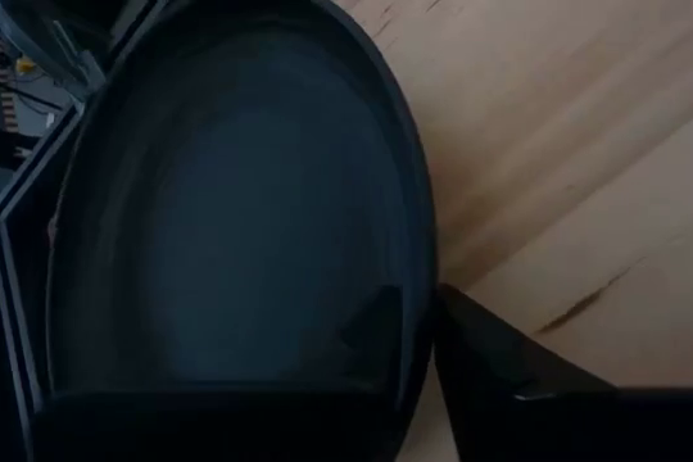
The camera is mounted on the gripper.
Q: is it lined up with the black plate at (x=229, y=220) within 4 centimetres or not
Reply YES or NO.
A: NO
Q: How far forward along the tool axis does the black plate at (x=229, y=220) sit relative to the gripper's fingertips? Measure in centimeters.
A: 5.6
